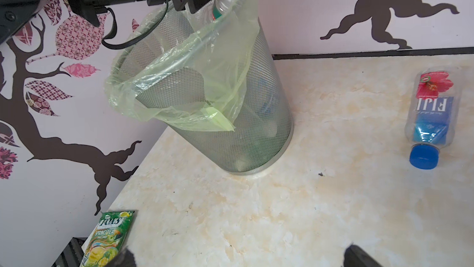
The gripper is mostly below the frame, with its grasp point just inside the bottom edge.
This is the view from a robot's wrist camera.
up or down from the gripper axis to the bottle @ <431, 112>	Down.
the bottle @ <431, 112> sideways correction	Right: 28.2 centimeters.
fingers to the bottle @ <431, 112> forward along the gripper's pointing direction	22.5 centimeters.
